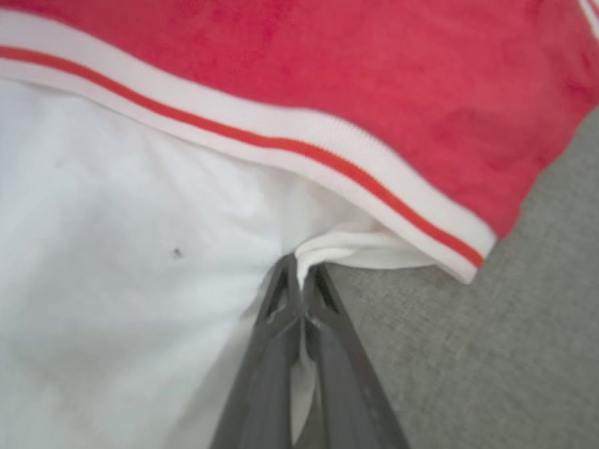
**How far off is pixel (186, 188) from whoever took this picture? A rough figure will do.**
10 centimeters

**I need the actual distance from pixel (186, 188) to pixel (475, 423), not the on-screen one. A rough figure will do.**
10 centimeters

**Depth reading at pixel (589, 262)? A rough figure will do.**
10 centimeters

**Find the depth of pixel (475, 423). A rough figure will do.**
9 centimeters

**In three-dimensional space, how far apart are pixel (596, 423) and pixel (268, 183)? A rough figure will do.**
11 centimeters

